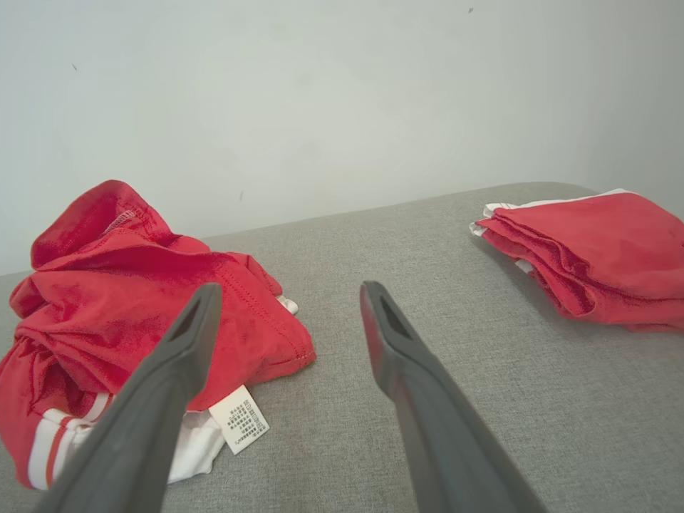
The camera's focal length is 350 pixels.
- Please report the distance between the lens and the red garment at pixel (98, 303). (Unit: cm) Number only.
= 20
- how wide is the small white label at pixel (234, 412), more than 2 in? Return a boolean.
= False
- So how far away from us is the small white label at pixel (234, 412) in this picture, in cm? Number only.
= 21
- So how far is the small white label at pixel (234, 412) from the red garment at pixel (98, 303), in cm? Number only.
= 10
